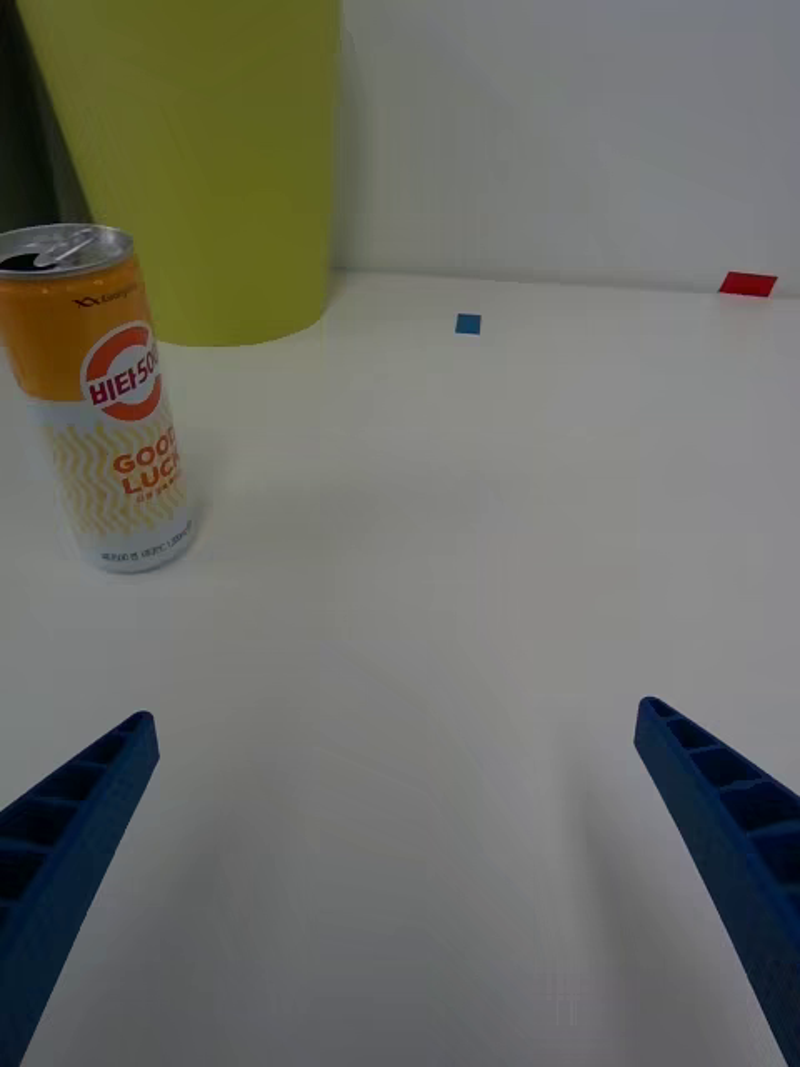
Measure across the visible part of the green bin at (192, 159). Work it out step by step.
Physical size ≈ 16.2 cm
Opposite edges: (77, 172), (330, 172)
Apparent size = 330 − 77 = 253 px
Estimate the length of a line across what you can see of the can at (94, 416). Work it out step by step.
Physical size ≈ 13.7 cm
Opposite edges: (53, 226), (129, 573)
Apparent size = √((129 − 53)² + (573 − 226)²) = 355 px
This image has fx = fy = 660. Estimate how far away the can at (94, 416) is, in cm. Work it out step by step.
Distance from the camera = focal length × physical size ÷ apparent size = 660 × 13.7 ÷ 355 = 25.5 cm
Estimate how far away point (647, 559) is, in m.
0.304
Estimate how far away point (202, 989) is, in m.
0.169
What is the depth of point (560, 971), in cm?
17.5
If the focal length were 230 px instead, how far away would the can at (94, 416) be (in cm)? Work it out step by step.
Distance from the camera = focal length × physical size ÷ apparent size = 230 × 13.7 ÷ 355 = 8.9 cm
